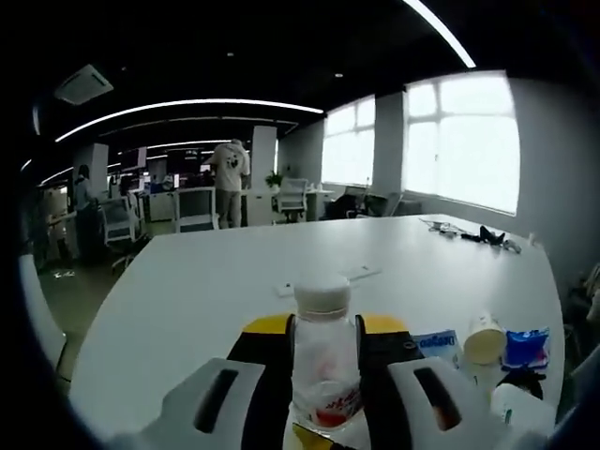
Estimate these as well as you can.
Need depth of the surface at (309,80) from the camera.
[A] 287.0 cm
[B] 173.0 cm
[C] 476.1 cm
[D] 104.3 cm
A
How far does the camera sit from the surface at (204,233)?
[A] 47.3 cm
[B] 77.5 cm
B
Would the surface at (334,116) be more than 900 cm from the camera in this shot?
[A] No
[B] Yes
A
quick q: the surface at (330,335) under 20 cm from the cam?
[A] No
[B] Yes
B
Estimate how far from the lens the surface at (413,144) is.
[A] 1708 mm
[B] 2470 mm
B
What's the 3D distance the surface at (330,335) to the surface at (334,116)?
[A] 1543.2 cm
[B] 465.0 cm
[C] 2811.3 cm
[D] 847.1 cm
B
